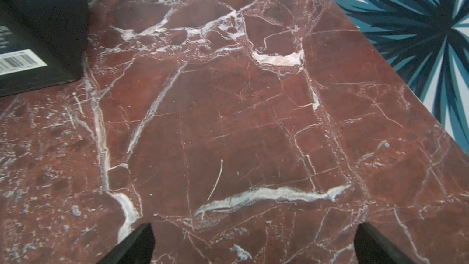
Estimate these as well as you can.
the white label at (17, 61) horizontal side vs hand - Left
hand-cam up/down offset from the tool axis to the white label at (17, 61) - Up by 46 millimeters
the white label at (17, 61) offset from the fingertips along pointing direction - 123 millimeters
